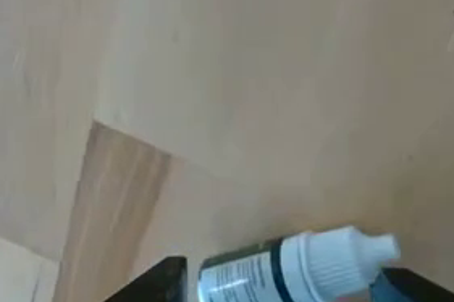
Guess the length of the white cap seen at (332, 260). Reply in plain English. Probably 26 mm.
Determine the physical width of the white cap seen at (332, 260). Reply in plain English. Best guess: 15 mm.
